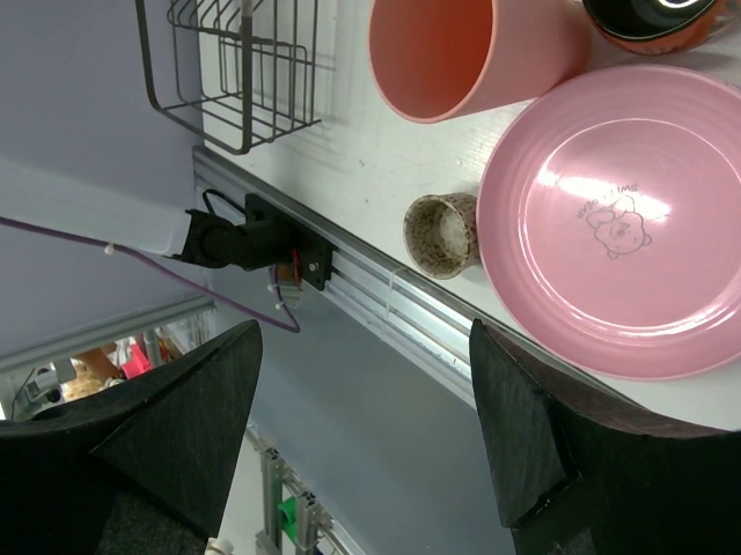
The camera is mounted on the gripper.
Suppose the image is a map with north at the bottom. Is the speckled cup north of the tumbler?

Yes.

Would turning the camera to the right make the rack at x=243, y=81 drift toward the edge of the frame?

Yes.

